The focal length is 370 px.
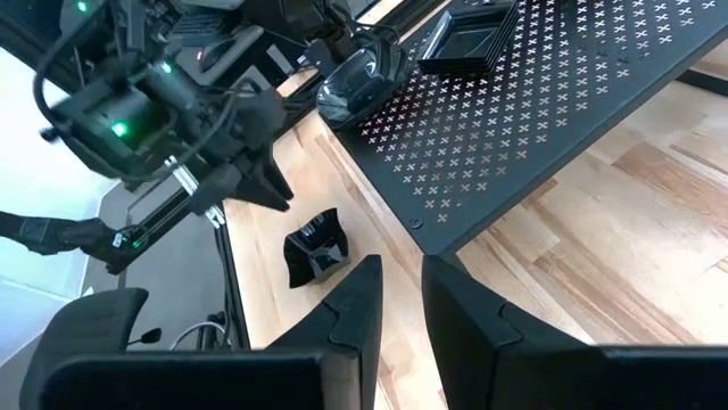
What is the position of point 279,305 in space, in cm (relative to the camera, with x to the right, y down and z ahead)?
(-12.0, 13.0, 48.2)

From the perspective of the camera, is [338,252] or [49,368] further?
[49,368]

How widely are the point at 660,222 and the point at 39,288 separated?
10.310 feet

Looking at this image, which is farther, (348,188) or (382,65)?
(348,188)

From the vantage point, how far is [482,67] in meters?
0.27

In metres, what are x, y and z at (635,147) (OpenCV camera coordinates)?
(0.258, -0.057, 0.358)

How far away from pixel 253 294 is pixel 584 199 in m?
0.43

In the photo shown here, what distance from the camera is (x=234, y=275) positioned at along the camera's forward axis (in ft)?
1.85

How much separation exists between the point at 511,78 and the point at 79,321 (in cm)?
144.7

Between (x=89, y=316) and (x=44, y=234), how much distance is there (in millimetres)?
640

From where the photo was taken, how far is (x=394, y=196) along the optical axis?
0.883ft

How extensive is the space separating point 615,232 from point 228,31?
3.442 ft

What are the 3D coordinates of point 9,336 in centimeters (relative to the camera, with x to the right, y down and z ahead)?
(-235.7, 84.9, 239.4)

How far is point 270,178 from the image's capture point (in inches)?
17.85

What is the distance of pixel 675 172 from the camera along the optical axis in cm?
32.7

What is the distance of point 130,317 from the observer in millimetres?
1067

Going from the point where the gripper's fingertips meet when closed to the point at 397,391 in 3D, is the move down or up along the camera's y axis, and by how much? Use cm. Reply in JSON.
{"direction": "down", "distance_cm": 15.4}

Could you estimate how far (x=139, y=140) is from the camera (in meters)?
0.33

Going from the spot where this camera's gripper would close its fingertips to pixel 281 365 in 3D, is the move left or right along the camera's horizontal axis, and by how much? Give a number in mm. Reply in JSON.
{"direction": "left", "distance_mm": 19}

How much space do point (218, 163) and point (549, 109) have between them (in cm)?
30.9

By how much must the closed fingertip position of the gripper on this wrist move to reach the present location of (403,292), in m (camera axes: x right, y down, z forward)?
(0.024, 0.075, 0.292)

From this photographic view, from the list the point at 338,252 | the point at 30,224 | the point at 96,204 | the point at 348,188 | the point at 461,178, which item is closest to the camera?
the point at 461,178

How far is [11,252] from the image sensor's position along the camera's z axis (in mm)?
2306

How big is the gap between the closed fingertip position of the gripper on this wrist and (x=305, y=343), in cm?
5.4

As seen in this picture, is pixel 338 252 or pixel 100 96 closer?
pixel 100 96

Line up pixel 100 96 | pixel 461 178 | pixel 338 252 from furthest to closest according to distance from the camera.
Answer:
1. pixel 338 252
2. pixel 100 96
3. pixel 461 178

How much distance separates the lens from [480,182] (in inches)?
9.34
